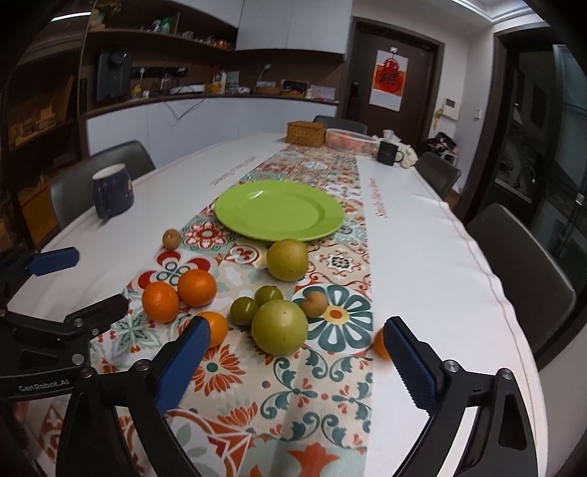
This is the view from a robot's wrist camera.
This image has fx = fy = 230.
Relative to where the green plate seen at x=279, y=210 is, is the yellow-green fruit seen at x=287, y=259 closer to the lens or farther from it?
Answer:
Closer.
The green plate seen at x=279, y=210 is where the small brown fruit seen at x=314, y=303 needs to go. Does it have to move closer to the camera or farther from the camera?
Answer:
Farther.
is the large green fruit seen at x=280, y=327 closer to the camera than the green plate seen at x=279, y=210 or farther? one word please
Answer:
Closer.
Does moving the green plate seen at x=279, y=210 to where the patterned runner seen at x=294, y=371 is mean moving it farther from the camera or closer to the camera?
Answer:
Closer.
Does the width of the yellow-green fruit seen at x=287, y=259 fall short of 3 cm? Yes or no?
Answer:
No.
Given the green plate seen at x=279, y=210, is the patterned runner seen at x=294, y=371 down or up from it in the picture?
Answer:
Down.
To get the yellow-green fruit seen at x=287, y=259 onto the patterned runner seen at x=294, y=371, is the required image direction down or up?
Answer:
Down.
